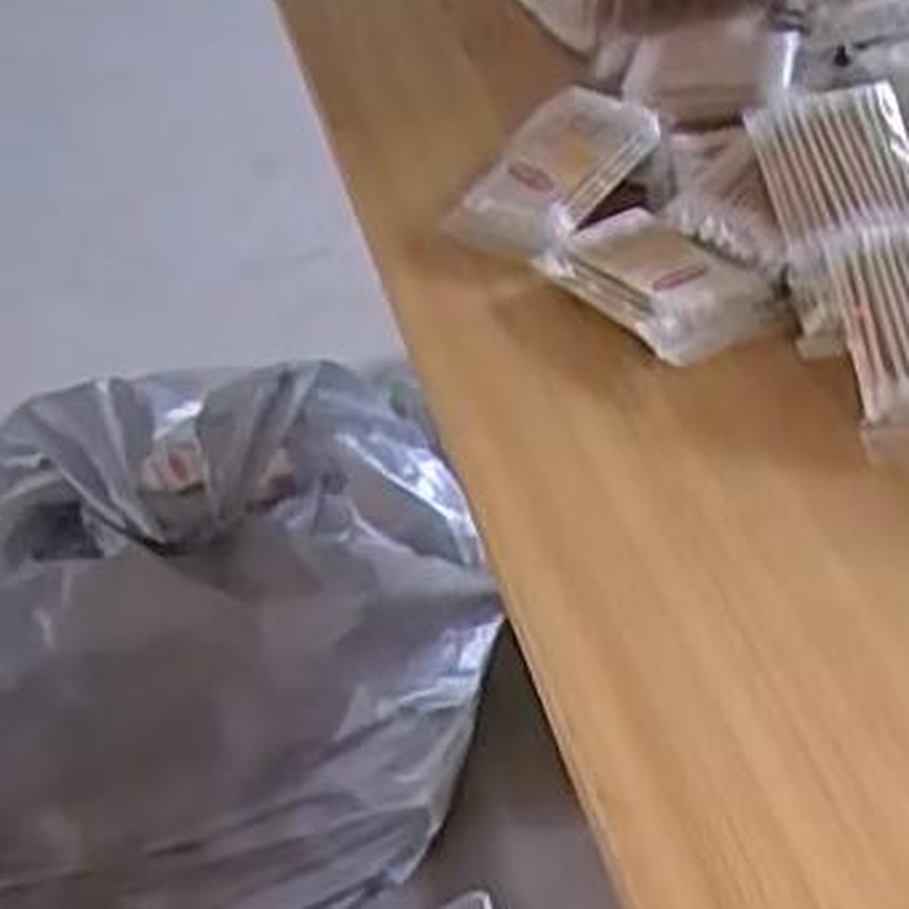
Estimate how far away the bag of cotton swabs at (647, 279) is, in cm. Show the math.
Edge pixels: (534, 264), (790, 323)
Actual span ≈ 10.1 cm
Apparent span = √((790 - 534)² + (323 - 264)²) = 263 px
Focal length ≈ 1490 px
Depth = focal length · actual span / apparent span = 1490 · 10.1 / 263 = 57.2 cm
